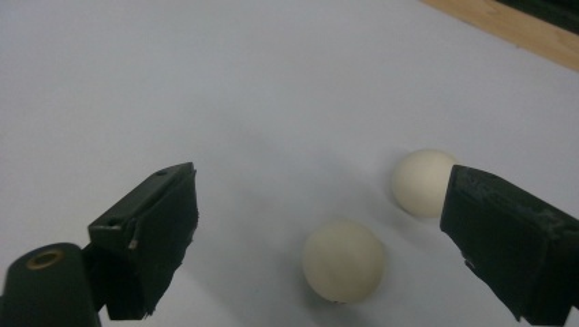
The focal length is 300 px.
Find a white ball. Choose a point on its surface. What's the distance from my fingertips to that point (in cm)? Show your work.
Where the fingertips would meet: at (312, 180), depth: about 11.2 cm
White ball: at (343, 260), depth: about 13.5 cm
Ahead = object depth - fingertip depth = 13.5 - 11.2 = 2.3 cm
Right of the fingertips: about 1.6 cm
Down from the fingertips: about 3.8 cm
Straight-line distance = sqrt(ahead^2 + right^2 + down^2) = sqrt(2.3^2 + 1.6^2 + 3.8^2) = 4.7 cm
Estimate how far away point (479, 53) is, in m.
0.27
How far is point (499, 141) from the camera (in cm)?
22.0
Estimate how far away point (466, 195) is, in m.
0.08
